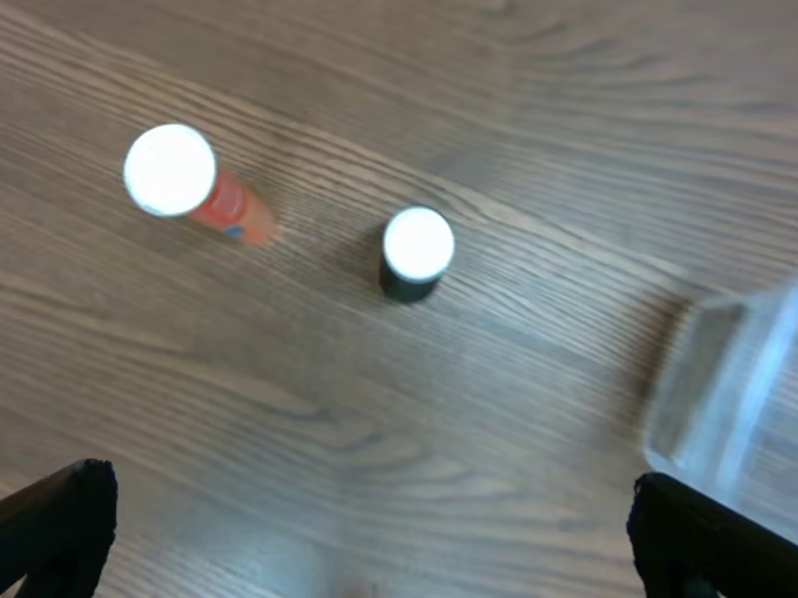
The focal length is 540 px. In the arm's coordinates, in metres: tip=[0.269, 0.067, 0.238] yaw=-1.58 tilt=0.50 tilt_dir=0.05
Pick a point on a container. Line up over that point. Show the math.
Container: at (773, 421)
Where the gripper would land: (382, 373)
Error right in the picture ≈ 0.240 m
Error up in the picture ≈ -0.026 m
Picture right, in the arm's axes = (cos(yaw), sin(yaw)) = (cos(-1.58), sin(-1.58)) = (-0.009, -1.000)
Picture up, in the arm's axes = (-sin(yaw), cos(yaw)) = (1.000, -0.009)
Move = error right * picture right + error up * picture up = 0.240 * (-0.009, -1.000) + (-0.026) * (1.000, -0.009) = (-0.028, -0.240) m
New position = tip + move = (0.269, 0.067) + (-0.028, -0.240) = (0.241, -0.173) m
Distance to move = sqrt((-0.028)^2 + (-0.240)^2) = 0.242 m
Already lined up (within 0.02 m)? 0.242 >= 0.02, so no
